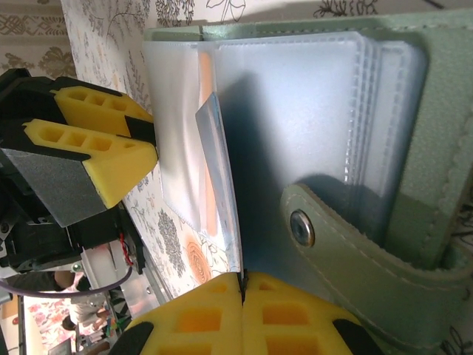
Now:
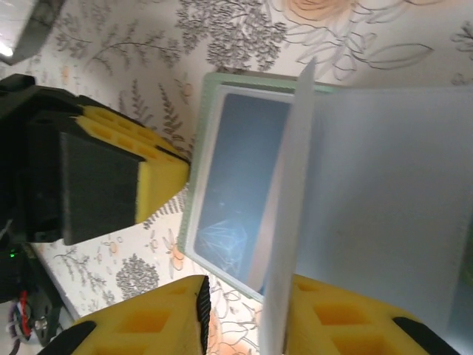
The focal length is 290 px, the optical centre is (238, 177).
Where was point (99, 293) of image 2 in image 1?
[154, 239]
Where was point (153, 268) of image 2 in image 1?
[172, 220]
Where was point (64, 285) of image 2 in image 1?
[139, 230]
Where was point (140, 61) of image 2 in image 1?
[127, 31]
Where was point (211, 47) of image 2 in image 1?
[157, 6]
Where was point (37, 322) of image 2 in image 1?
[130, 256]
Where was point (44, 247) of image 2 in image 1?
[125, 200]
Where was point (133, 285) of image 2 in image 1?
[166, 233]
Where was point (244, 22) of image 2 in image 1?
out of view
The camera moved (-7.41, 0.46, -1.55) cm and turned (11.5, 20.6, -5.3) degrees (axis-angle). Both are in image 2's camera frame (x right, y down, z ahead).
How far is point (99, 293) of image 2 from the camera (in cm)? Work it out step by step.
Match in image 1: (154, 239)
Lens distortion: small
Without the rotation = (154, 239) rotated by (-11.5, -20.6, 5.3) degrees = (-2, 309)
Parallax in x = -2 − 99 = -101 px
Pixels from centre = -2 − 238 = -240 px
Depth = (focal length × move right − pixels from centre × move ahead) / parallax = (290 × (-7.41) − (-240) × (-1.55)) / (-101) = (-2148.9 − 372) / (-101) = -2520.9 / (-101) = 25.0 cm
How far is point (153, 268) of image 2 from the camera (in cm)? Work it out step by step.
Match in image 1: (172, 220)
Lens distortion: small
Without the rotation = (172, 220) rotated by (-11.5, -20.6, 5.3) degrees = (30, 283)
Parallax in x = 30 − 153 = -123 px
Pixels from centre = 30 − 238 = -208 px
Depth = (focal length × move right − pixels from centre × move ahead) / parallax = (290 × (-7.41) − (-208) × (-1.55)) / (-123) = (-2148.9 − 322.4) / (-123) = -2471.3 / (-123) = 20.1 cm
